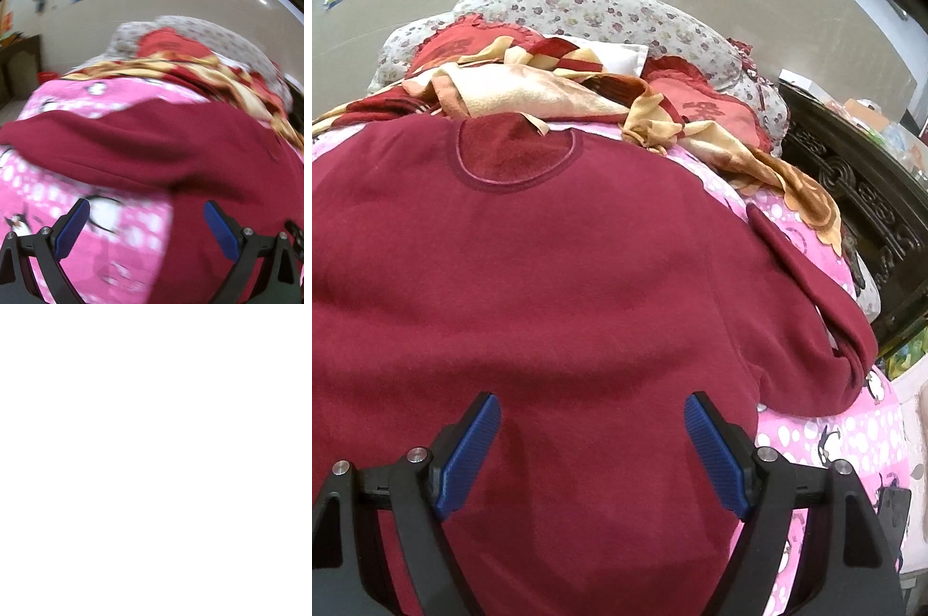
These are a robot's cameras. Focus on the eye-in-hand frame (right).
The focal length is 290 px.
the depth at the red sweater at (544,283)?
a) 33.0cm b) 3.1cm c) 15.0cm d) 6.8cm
c) 15.0cm

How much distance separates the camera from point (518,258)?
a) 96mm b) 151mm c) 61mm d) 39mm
b) 151mm

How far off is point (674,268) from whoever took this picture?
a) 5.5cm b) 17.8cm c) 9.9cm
b) 17.8cm

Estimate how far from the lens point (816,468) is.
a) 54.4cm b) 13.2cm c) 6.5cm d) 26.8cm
c) 6.5cm

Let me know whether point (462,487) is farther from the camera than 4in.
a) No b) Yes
a) No

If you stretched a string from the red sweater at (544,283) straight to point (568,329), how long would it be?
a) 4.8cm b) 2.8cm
b) 2.8cm

